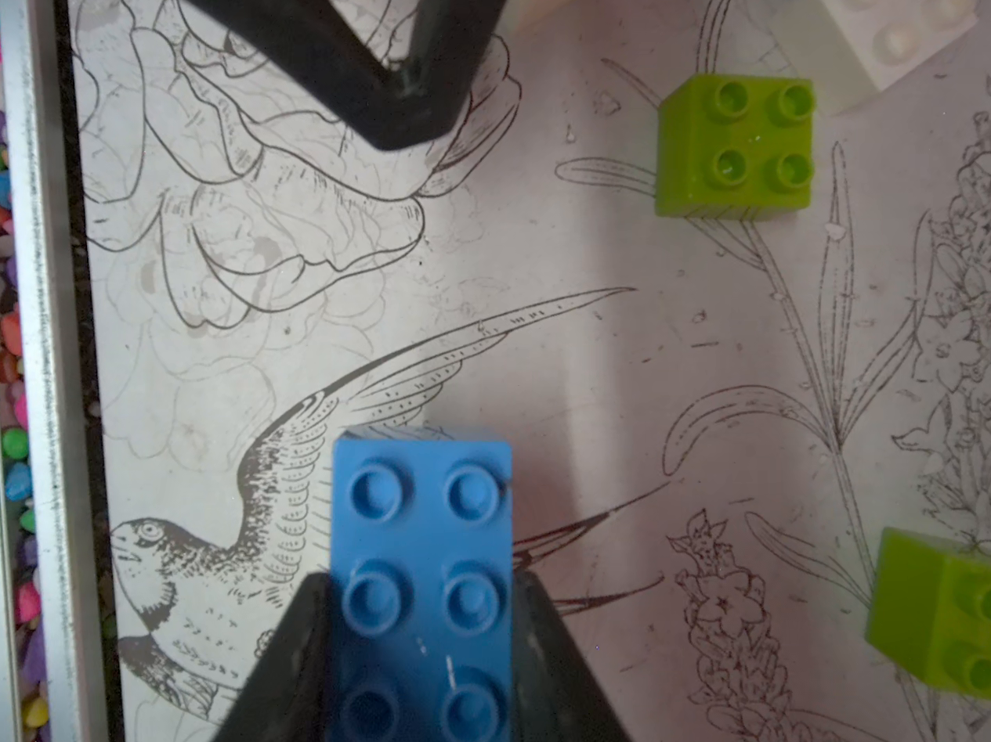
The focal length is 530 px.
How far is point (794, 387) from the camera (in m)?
0.154
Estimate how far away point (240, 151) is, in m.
0.154
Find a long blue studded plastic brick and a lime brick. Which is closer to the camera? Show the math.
Long blue studded plastic brick: pixel (418, 703), depth ≈ 8.3 cm
Lime brick: pixel (972, 618), depth ≈ 13.2 cm
Compare the depths: 8.3 < 13.2
Closer: long blue studded plastic brick
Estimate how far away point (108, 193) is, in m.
0.153
